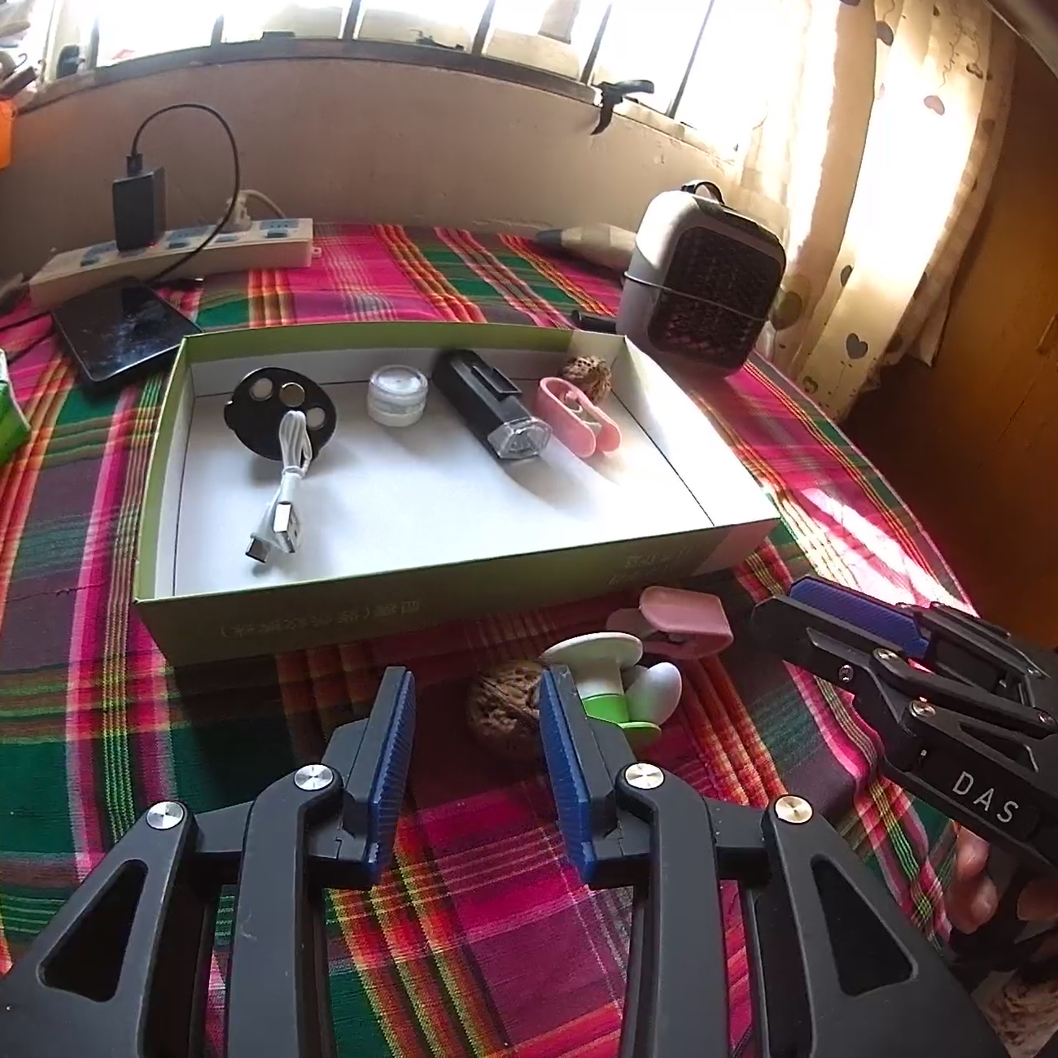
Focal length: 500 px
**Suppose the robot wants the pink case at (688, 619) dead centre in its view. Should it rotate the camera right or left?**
right

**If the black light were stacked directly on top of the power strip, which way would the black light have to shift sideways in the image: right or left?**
left

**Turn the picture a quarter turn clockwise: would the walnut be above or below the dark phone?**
below

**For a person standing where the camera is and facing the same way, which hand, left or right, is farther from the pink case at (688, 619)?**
left

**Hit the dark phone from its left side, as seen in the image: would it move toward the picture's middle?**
yes

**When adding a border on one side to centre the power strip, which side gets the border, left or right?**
left

